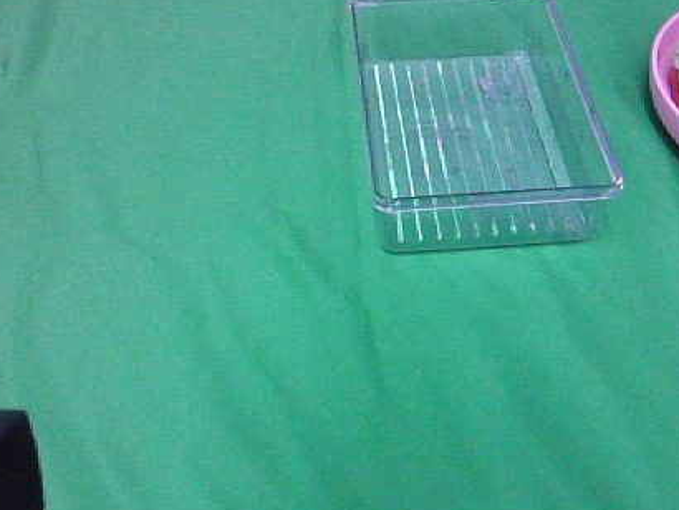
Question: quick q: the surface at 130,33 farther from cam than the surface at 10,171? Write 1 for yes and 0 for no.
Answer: 1

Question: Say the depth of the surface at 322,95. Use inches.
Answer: 21.5 inches

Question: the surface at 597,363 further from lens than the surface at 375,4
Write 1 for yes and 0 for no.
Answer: 0

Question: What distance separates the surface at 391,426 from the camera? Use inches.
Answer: 15.5 inches

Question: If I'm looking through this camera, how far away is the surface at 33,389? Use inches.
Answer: 16.2 inches

